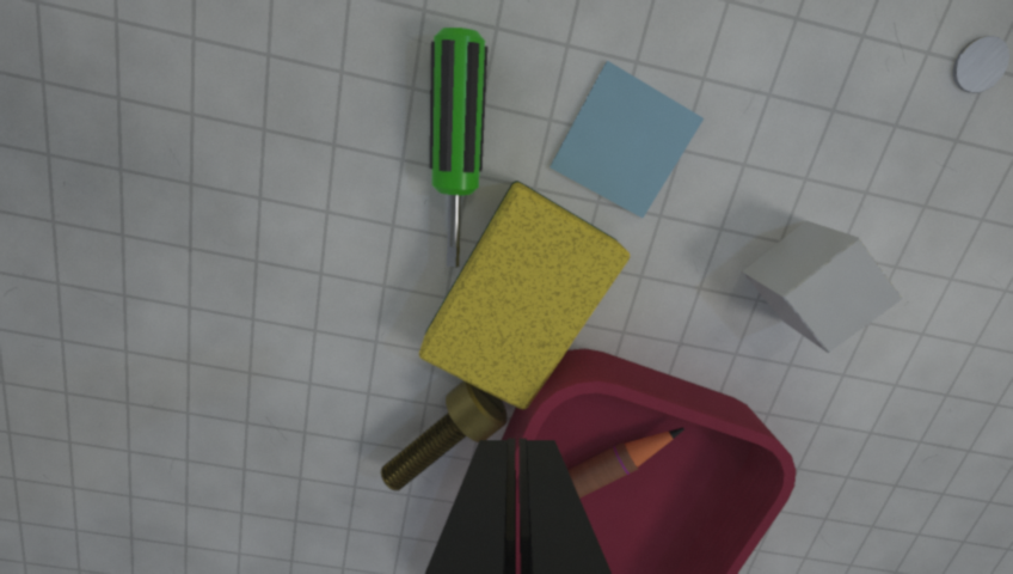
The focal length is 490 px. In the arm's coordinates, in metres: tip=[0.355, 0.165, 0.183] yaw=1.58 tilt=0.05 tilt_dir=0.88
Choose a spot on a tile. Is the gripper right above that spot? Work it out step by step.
Tile: pixel (625, 140)
Spot straight below the gripper: (507, 309)
Gap right in the image: about 0.055 m
Gap up in the image: about 0.071 m
Image right, in the arm's axes = (cos(yaw), sin(yaw)) = (cos(1.58), sin(1.58)) = (-0.009, 1.000)
Image up, in the arm's axes = (-sin(yaw), cos(yaw)) = (-1.000, -0.009)
Move = gap right * image right + gap up * image up = 0.055 * (-0.009, 1.000) + 0.071 * (-1.000, -0.009) = (-0.071, 0.054) m
Goal = tip + move = (0.355, 0.165) + (-0.071, 0.054) = (0.284, 0.219) m
Length of the move = sqrt((-0.071)^2 + 0.054^2) = 0.089 m
Lined up (within 0.02 m)? 0.089 >= 0.02, so no
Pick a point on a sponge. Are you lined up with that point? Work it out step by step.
Sponge: pixel (522, 297)
Spot straight below the gripper: (507, 309)
Gap right in the image: about 0.007 m
Gap up in the image: about 0.006 m
Image right, in the arm's axes = (cos(yaw), sin(yaw)) = (cos(1.58), sin(1.58)) = (-0.009, 1.000)
Image up, in the arm's axes = (-sin(yaw), cos(yaw)) = (-1.000, -0.009)
Move = gap right * image right + gap up * image up = 0.007 * (-0.009, 1.000) + 0.006 * (-1.000, -0.009) = (-0.006, 0.007) m
Goal = tip + move = (0.355, 0.165) + (-0.006, 0.007) = (0.349, 0.172) m
Length of the move = sqrt((-0.006)^2 + 0.007^2) = 0.009 m
Lined up (within 0.02 m)? 0.009 < 0.02, so yes
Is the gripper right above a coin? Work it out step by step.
Coin: pixel (981, 63)
Spot straight below the gripper: (507, 309)
Gap right in the image: about 0.208 m
Gap up in the image: about 0.100 m
Image right, in the arm's axes = (cos(yaw), sin(yaw)) = (cos(1.58), sin(1.58)) = (-0.009, 1.000)
Image up, in the arm's axes = (-sin(yaw), cos(yaw)) = (-1.000, -0.009)
Move = gap right * image right + gap up * image up = 0.208 * (-0.009, 1.000) + 0.100 * (-1.000, -0.009) = (-0.102, 0.207) m
Goal = tip + move = (0.355, 0.165) + (-0.102, 0.207) = (0.253, 0.372) m
Length of the move = sqrt((-0.102)^2 + 0.207^2) = 0.231 m
Lined up (within 0.02 m)? 0.231 >= 0.02, so no
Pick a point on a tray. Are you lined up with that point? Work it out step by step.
Tray: pixel (681, 486)
Spot straight below the gripper: (507, 309)
Gap right in the image: about 0.098 m
Gap up in the image: about -0.120 m
Image right, in the arm's axes = (cos(yaw), sin(yaw)) = (cos(1.58), sin(1.58)) = (-0.009, 1.000)
Image up, in the arm's axes = (-sin(yaw), cos(yaw)) = (-1.000, -0.009)
Move = gap right * image right + gap up * image up = 0.098 * (-0.009, 1.000) + (-0.120) * (-1.000, -0.009) = (0.119, 0.099) m
Goal = tip + move = (0.355, 0.165) + (0.119, 0.099) = (0.474, 0.264) m
Length of the move = sqrt(0.119^2 + 0.099^2) = 0.155 m
Lined up (within 0.02 m)? 0.155 >= 0.02, so no
